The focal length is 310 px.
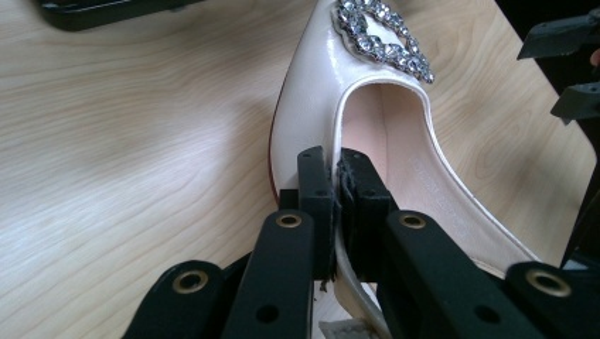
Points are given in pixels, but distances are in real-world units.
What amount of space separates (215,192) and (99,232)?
0.183 feet

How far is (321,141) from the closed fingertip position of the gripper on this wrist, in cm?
1.4

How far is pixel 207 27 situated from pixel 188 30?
13 mm

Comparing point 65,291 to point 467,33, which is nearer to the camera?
point 65,291

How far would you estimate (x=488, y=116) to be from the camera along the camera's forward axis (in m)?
0.33

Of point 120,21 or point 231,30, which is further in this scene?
point 231,30

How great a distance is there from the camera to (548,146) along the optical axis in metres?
0.37

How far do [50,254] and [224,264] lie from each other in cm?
7.3

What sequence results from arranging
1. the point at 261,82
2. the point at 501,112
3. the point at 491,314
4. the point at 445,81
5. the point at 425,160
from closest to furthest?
the point at 491,314 → the point at 425,160 → the point at 261,82 → the point at 445,81 → the point at 501,112

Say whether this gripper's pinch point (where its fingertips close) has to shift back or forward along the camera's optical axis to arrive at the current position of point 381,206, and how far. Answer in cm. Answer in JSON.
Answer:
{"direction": "back", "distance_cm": 3.0}

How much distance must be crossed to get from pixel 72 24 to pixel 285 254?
17.1 centimetres

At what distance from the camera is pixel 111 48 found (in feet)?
0.54

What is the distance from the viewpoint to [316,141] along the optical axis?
0.396ft

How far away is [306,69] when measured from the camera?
0.437ft

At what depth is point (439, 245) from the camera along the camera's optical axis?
0.214 feet

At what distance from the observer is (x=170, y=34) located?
0.603 ft

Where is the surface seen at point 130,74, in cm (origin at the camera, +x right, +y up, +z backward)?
(-9.2, 5.2, -16.6)

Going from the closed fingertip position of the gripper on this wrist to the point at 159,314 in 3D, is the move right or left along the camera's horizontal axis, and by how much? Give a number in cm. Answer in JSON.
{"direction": "left", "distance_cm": 3.4}

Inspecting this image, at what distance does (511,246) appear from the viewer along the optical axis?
0.375 ft

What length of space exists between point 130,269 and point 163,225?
2.4 centimetres

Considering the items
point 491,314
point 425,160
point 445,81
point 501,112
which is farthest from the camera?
point 501,112

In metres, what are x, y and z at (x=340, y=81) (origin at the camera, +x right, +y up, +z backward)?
(0.016, 0.036, -0.125)

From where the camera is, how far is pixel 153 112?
0.542ft

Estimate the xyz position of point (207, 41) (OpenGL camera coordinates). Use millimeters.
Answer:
(-59, 81, -194)

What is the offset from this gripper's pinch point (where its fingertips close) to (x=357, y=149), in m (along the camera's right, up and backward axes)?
(0.021, 0.013, -0.054)

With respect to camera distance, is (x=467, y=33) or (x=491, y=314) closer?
(x=491, y=314)

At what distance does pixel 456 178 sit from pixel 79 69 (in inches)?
7.57
